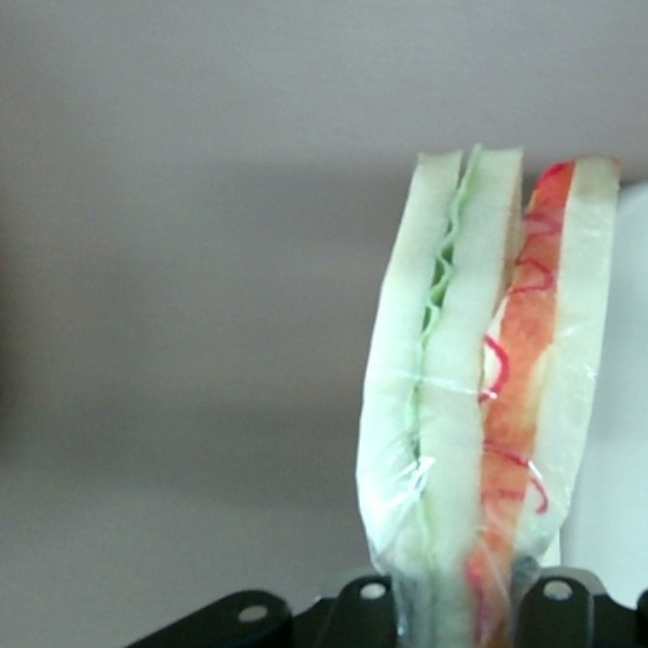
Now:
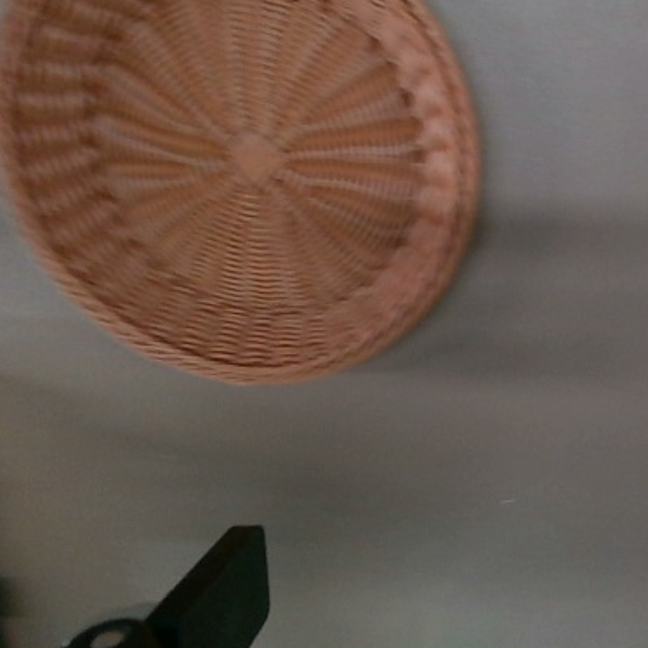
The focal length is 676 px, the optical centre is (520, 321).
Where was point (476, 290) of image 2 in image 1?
[33, 462]
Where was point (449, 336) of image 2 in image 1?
[1, 529]
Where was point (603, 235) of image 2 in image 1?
[230, 377]
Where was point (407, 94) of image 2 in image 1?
out of view
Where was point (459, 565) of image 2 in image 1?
out of view
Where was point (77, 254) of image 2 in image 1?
out of view
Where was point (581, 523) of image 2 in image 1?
out of view
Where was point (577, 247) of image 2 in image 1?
[189, 396]
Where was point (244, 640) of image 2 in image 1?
on the gripper
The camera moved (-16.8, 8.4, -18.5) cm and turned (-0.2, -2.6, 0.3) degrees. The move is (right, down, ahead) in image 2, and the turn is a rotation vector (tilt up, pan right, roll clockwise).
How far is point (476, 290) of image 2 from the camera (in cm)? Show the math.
Same point in image 1: (33, 462)
Lens distortion: small
Corrected for the turn = (33, 462) rotated by (0.2, 2.6, -0.3) degrees = (79, 458)
Parallax in x = 79 − 476 = -397 px
Pixels from centre = 79 − 520 = -441 px
Depth = (focal length × move right − pixels from centre × move ahead) / parallax = (676 × (-16.8) − (-441) × (-18.5)) / (-397) = (-11356.8 − 8158.5) / (-397) = -19515.3 / (-397) = 49.2 cm
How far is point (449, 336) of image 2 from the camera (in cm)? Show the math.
Same point in image 1: (1, 529)
Lens distortion: small
Corrected for the turn = (1, 529) rotated by (0.2, 2.6, -0.3) degrees = (50, 522)
Parallax in x = 50 − 449 = -399 px
Pixels from centre = 50 − 520 = -470 px
Depth = (focal length × move right − pixels from centre × move ahead) / parallax = (676 × (-16.8) − (-470) × (-18.5)) / (-399) = (-11356.8 − 8695) / (-399) = -20051.8 / (-399) = 50.3 cm
